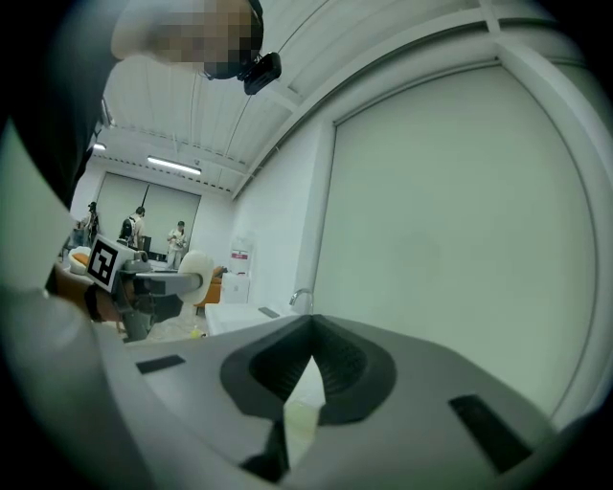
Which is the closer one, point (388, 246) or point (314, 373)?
point (314, 373)

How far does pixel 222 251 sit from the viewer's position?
13.900ft

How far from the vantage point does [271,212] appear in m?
1.582

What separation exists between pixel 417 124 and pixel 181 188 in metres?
5.670

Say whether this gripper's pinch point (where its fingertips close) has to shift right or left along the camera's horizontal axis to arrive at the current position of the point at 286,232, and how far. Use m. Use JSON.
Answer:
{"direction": "left", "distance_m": 0.178}

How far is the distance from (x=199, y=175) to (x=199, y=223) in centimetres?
146.3

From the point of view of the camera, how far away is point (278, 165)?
183.7cm

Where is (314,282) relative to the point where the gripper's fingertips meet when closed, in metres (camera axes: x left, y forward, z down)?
(-0.050, 0.950, 0.249)

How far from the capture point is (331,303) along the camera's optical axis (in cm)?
89.2

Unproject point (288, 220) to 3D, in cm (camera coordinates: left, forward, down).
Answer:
(17.2, 122.1, -18.8)

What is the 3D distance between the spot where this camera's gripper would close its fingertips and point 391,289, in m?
0.698

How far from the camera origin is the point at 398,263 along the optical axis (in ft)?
2.100

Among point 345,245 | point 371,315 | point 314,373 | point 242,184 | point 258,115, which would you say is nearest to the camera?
point 314,373

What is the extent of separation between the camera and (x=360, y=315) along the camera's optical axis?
0.727 metres

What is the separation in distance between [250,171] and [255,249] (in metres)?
1.867

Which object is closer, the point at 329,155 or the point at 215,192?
the point at 329,155

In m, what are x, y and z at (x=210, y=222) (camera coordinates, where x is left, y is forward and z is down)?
(3.143, 4.069, -0.640)

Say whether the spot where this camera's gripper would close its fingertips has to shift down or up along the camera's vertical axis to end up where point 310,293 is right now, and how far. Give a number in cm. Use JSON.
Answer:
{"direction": "down", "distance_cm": 20.6}

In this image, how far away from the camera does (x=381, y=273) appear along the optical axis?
2.292ft

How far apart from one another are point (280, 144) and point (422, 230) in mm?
2282

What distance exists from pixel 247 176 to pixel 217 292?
2413 millimetres

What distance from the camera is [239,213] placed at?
3.279m

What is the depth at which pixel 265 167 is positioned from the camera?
7.723ft

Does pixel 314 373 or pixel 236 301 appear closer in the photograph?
pixel 314 373

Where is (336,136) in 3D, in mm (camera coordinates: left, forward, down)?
(-278, 1243, -1064)

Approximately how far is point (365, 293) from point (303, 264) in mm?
458

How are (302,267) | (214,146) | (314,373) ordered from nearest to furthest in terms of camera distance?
1. (314,373)
2. (302,267)
3. (214,146)
